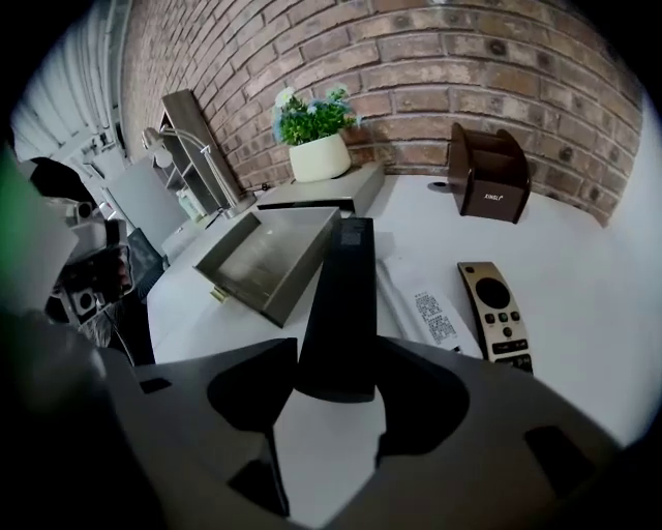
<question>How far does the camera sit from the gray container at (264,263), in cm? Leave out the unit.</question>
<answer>24.2</answer>
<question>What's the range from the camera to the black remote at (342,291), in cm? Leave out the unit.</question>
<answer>11.1</answer>
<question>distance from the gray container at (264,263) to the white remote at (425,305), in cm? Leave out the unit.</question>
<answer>23.0</answer>
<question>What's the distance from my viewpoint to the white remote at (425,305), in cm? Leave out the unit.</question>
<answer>11.8</answer>
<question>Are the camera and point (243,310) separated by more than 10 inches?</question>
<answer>no</answer>
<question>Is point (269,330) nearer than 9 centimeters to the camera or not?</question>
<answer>no</answer>
